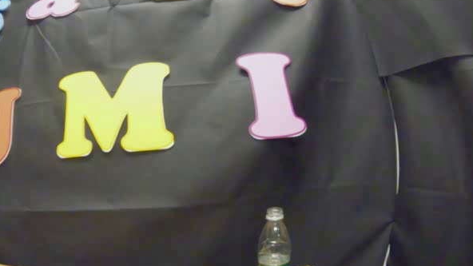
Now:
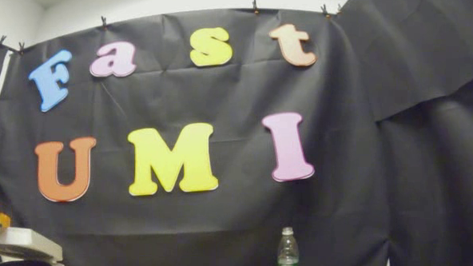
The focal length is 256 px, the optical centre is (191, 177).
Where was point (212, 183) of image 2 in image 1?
[166, 139]
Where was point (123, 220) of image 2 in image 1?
[52, 191]
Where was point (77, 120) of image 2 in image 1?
[3, 69]
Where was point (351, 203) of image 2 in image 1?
[351, 174]
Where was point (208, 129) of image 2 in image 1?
[162, 69]
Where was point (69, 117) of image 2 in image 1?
out of view
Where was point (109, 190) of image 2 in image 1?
[35, 152]
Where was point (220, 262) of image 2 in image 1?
[176, 249]
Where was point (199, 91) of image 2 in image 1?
[155, 27]
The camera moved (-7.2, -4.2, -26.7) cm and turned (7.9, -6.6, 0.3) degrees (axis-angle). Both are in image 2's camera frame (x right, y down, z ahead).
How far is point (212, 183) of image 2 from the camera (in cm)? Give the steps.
Same point in image 1: (166, 139)
Lens distortion: too large to triangulate
Estimated depth ≈ 100.2 cm
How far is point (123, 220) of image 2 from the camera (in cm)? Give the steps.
Same point in image 1: (52, 191)
Lens distortion: too large to triangulate
Estimated depth ≈ 100.2 cm
